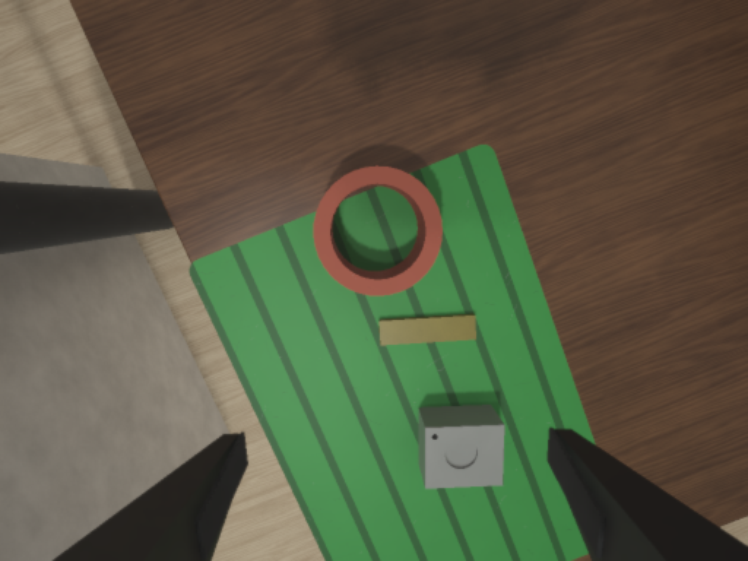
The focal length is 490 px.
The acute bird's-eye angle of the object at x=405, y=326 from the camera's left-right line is 3°.
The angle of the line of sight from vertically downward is 10°.
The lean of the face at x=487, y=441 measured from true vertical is 90°.
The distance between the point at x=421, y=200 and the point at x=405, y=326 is 120 mm.
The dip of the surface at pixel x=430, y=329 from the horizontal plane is 0°.
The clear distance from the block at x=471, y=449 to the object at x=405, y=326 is 65 mm.
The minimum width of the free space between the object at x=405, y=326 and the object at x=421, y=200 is 31 mm.
